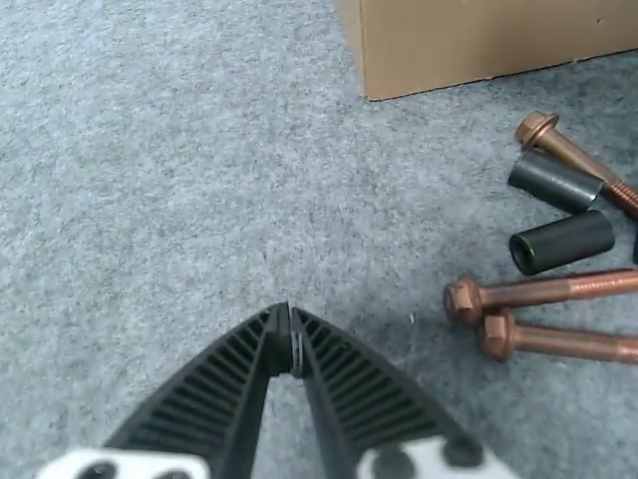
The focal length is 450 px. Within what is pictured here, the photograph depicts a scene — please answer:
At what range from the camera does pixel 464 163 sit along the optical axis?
0.720 feet

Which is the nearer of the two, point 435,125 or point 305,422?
point 305,422

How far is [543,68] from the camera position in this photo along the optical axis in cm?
24.5

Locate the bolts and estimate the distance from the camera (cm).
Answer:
[543, 289], 17.2 cm

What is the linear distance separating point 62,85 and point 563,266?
12.17 inches

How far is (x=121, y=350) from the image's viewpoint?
0.635 feet

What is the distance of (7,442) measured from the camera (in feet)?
0.59

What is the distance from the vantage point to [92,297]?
20.9 centimetres

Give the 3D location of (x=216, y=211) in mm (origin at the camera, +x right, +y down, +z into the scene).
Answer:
(-50, -15, 224)

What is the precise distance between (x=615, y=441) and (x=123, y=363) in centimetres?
18.8

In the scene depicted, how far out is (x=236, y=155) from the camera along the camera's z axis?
0.24 m

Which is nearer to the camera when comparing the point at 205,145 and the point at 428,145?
the point at 428,145

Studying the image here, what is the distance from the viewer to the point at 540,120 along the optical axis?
205mm

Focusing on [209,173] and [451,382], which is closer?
[451,382]

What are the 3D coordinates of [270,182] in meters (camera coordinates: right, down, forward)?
(-0.024, -0.030, 0.229)

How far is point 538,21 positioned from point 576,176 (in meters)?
0.08

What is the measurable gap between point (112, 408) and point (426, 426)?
0.485 ft

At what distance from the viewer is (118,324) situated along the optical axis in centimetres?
20.0
